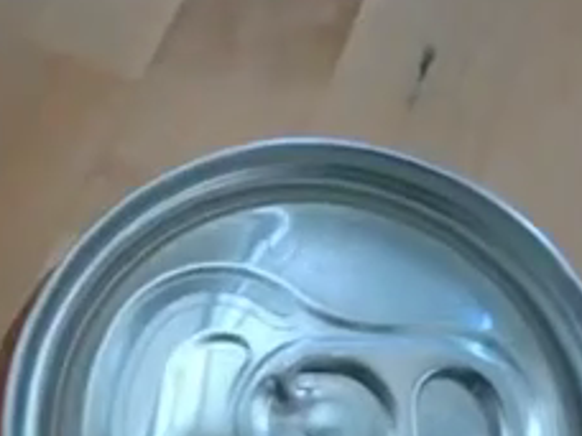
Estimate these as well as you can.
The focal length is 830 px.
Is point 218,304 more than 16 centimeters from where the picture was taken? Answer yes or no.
no
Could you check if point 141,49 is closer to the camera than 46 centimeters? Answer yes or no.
yes
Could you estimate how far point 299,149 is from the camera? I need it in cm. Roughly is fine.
9 centimeters
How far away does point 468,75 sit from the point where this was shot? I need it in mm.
244 millimeters
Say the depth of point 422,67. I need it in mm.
243 millimeters
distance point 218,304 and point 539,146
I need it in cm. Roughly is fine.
18 centimeters
